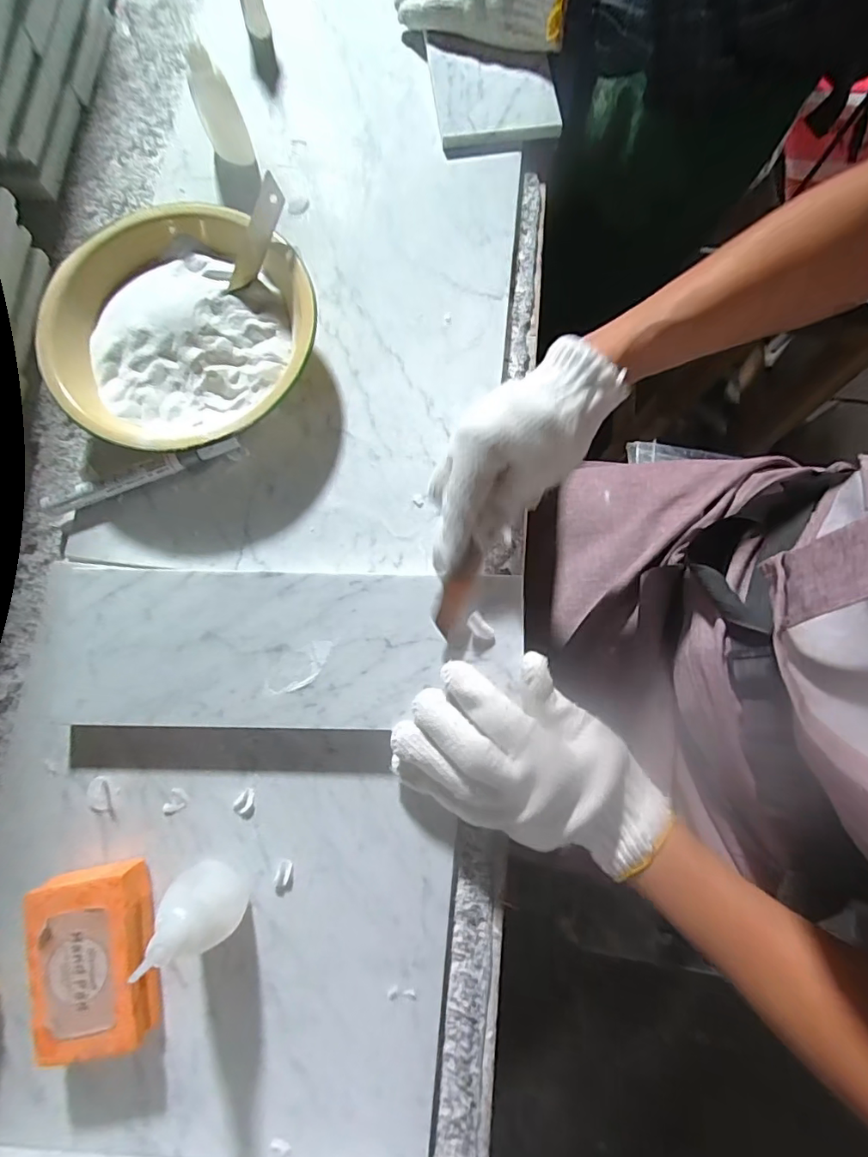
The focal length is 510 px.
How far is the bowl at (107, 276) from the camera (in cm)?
37.2
